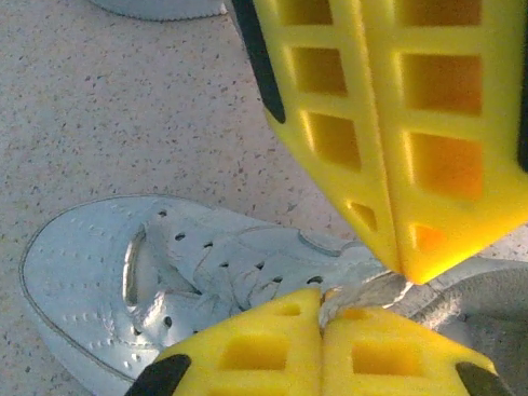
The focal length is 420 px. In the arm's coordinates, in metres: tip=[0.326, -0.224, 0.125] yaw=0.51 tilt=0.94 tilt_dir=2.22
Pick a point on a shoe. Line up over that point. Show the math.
Shoe: at (177, 271)
Going straight down, the gripper lands at: (369, 343)
Offset right in the image ≈ -0.059 m
Offset up in the image ≈ 0.020 m
Image right, in the arm's axes = (cos(yaw), sin(yaw)) = (cos(0.51), sin(0.51)) = (0.873, 0.488)
Image up, in the arm's axes = (-sin(yaw), cos(yaw)) = (-0.488, 0.873)
Move = offset right · image right + offset up · image up = -0.059 · (0.873, 0.488) + 0.020 · (-0.488, 0.873) = (-0.061, -0.011) m
New position = tip + move = (0.326, -0.224) + (-0.061, -0.011) = (0.265, -0.235) m
Length of the move = √((-0.061)² + (-0.011)²) = 0.062 m
Lined up to begin with (within 0.02 m)? 0.062 ≥ 0.02, so no
